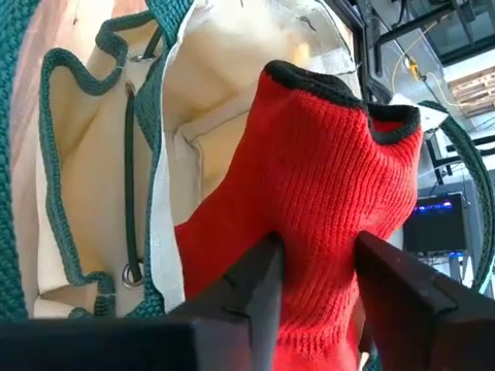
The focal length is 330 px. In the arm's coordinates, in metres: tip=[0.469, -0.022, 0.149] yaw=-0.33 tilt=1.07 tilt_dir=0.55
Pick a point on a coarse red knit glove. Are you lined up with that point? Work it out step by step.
Coarse red knit glove: at (317, 207)
Going straight down, the gripper lands at: (324, 241)
Error right in the picture ≈ -0.017 m
Error up in the picture ≈ 0.005 m
Picture right, in the arm's axes = (cos(yaw), sin(yaw)) = (cos(-0.33), sin(-0.33)) = (0.946, -0.324)
Picture up, in the arm's axes = (-sin(yaw), cos(yaw)) = (0.324, 0.946)
Move = error right × picture right + error up × picture up = -0.017 × (0.946, -0.324) + 0.005 × (0.324, 0.946) = (-0.014, 0.010) m
New position = tip + move = (0.469, -0.022) + (-0.014, 0.010) = (0.455, -0.012) m
Distance to move = √((-0.014)² + 0.010²) = 0.017 m
Lined up (within 0.02 m)? 0.017 < 0.02, so yes
